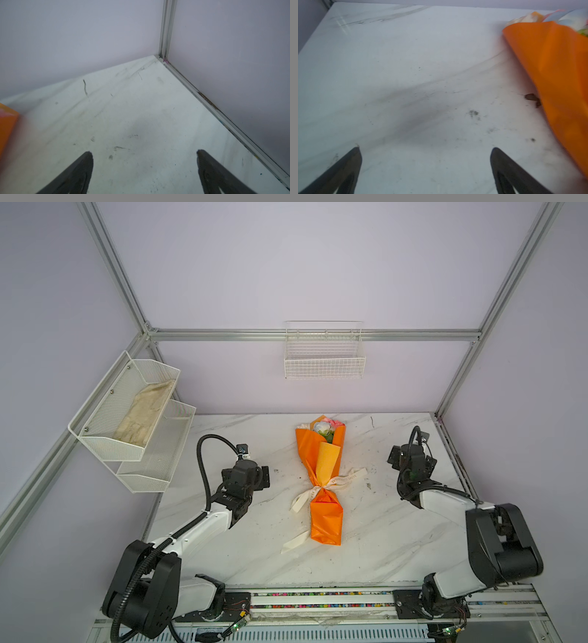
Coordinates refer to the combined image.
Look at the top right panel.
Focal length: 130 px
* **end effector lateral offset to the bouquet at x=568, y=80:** 20.3 centimetres right
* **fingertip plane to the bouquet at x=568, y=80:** 10.1 centimetres
